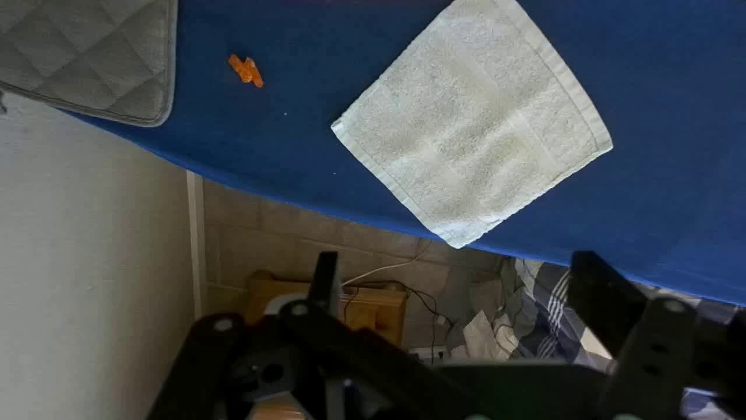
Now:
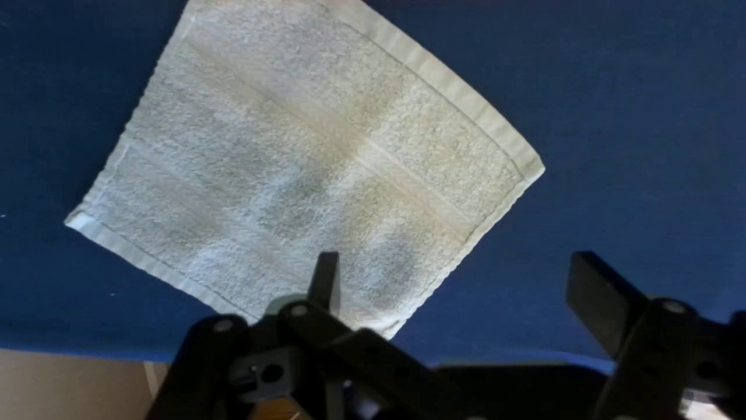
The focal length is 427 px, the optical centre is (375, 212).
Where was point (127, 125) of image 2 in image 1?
[381, 75]
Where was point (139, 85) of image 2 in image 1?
[396, 53]
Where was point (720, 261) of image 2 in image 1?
[692, 218]
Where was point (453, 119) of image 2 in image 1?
[568, 108]
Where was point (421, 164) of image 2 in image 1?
[542, 130]
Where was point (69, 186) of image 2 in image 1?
[333, 104]
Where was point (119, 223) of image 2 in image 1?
[356, 132]
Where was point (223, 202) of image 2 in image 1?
[423, 131]
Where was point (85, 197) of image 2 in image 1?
[344, 113]
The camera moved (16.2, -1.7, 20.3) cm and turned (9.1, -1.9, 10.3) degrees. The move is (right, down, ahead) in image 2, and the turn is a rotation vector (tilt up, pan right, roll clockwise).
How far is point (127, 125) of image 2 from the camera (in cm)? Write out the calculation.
Match in image 1: (381, 75)
Lens distortion: small
Corrected for the turn = (381, 75) rotated by (-9.1, 1.9, -10.3) degrees = (377, 146)
Disparity in x = 377 - 127 = 250 px
Pixels from centre = 377 - 375 = 2 px
Depth = (focal length * move right - pixels from centre * move ahead) / disparity = (427 * 16.2 - 2 * 20.3) / 250 = (6917.4 - 40.6) / 250 = 6876.8 / 250 = 27.5 cm
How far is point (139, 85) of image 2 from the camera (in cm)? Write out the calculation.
Match in image 1: (396, 53)
Lens distortion: small
Corrected for the turn = (396, 53) rotated by (-9.1, 1.9, -10.3) degrees = (387, 124)
Disparity in x = 387 - 139 = 248 px
Pixels from centre = 387 - 375 = 12 px
Depth = (focal length * move right - pixels from centre * move ahead) / disparity = (427 * 16.2 - 12 * 20.3) / 248 = (6917.4 - 243.6) / 248 = 6673.8 / 248 = 26.9 cm
